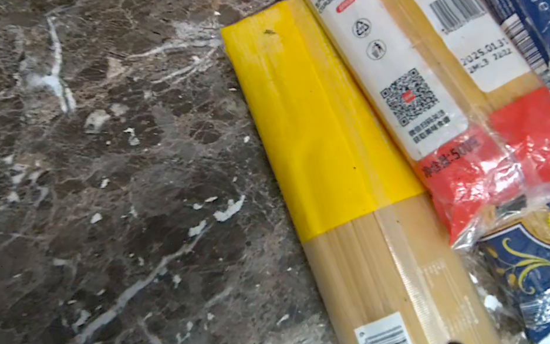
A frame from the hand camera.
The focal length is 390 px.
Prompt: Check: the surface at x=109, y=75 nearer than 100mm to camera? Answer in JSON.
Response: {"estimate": false}

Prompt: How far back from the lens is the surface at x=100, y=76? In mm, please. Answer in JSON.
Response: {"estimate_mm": 261}

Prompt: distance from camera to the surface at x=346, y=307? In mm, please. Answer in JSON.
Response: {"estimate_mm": 207}

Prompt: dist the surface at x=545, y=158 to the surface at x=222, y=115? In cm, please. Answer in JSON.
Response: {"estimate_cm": 18.3}

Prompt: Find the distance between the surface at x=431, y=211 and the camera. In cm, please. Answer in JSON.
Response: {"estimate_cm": 22.3}

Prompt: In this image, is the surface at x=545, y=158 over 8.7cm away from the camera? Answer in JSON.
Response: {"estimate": true}

